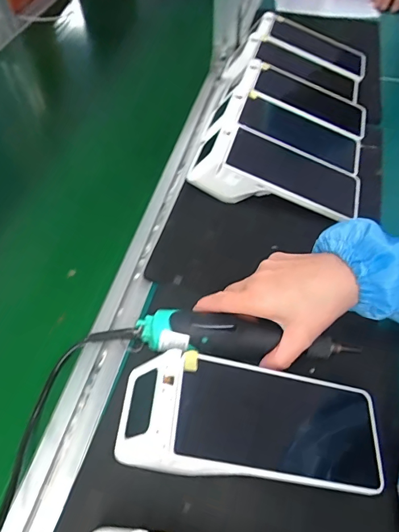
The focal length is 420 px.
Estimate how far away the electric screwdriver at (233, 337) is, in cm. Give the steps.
Edges: (135, 324), (356, 352)
Real size across the line of sight ≈ 20.3 cm
Size in pixels = sqrt((356 - 135)^2 + (352 - 324)^2) = 223 px
Distance from the camera = focal length * real size / size in pixels = 420 * 20.3 / 223 = 38.2 cm
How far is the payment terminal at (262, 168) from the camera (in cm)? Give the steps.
Edges: (207, 154), (351, 217)
Real size across the line of sight ≈ 19.3 cm
Size in pixels = sqrt((351 - 207)^2 + (217 - 154)^2) = 157 px
Distance from the camera = focal length * real size / size in pixels = 420 * 19.3 / 157 = 51.6 cm
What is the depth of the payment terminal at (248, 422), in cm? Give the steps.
Edges: (122, 406), (380, 450)
Real size across the line of sight ≈ 21.3 cm
Size in pixels = sqrt((380 - 122)^2 + (450 - 406)^2) = 262 px
Distance from the camera = focal length * real size / size in pixels = 420 * 21.3 / 262 = 34.1 cm
